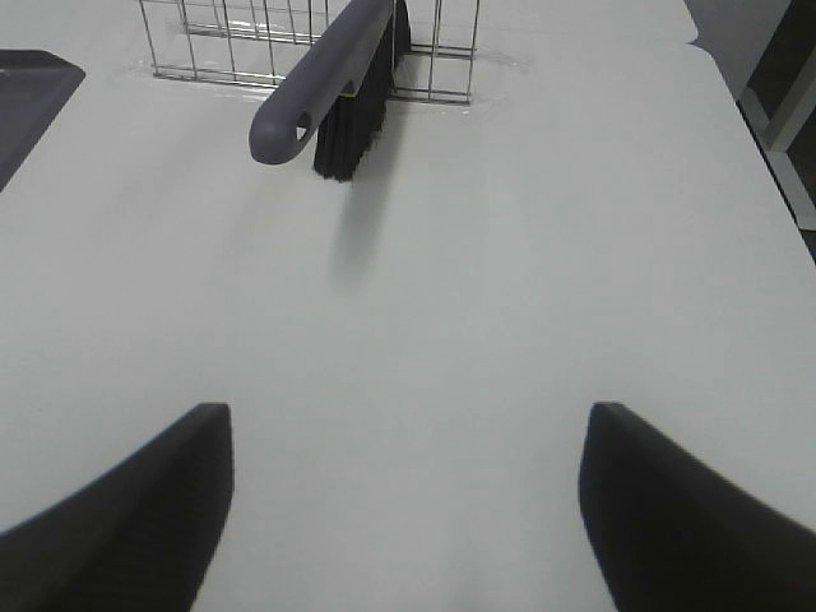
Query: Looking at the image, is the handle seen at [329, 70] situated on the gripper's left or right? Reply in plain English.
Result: To bring the tool in line with the handle seen at [329, 70], nudge it left.
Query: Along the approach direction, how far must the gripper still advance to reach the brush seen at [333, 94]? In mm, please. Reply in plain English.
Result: The approach-axis offset between the TCP and the brush seen at [333, 94] is 281 millimetres.
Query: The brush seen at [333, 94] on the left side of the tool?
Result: yes
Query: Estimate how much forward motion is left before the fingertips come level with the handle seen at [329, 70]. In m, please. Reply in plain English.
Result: The forward offset of the handle seen at [329, 70] from the gripper's fingertips along the gripper's axis is 0.278 metres.
